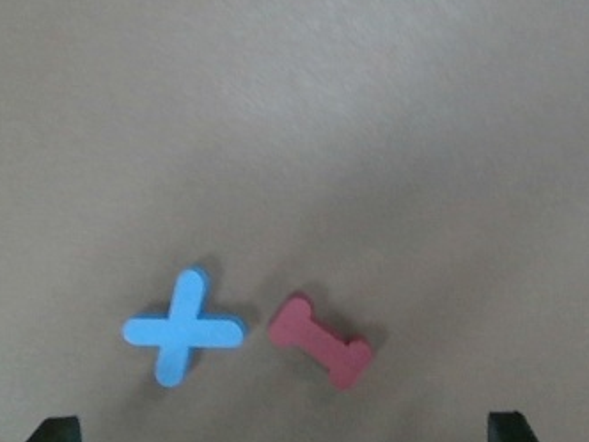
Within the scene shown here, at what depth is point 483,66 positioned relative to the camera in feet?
0.692

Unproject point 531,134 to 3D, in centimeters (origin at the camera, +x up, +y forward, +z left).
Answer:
(2.8, 21.3, -7.5)

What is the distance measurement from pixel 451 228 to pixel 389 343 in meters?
0.043

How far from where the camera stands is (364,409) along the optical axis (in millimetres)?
228

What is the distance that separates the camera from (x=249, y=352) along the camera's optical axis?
22.7cm

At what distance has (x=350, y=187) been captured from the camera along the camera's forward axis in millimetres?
218

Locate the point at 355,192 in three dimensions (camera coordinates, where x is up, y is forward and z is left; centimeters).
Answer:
(0.9, 21.8, -2.0)

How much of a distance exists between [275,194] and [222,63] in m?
0.045

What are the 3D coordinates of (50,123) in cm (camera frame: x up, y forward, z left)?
(3.1, 21.9, 7.7)

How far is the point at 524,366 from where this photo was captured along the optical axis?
8.81 inches

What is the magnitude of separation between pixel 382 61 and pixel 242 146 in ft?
0.170

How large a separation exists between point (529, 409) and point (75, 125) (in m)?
0.173

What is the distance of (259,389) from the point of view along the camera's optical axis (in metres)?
0.228

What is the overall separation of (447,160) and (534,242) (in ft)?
0.127

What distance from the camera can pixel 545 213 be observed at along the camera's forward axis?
0.711 ft

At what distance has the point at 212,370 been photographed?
22.8cm

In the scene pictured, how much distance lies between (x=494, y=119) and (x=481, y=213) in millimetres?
30

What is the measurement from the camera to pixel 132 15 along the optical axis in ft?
0.699
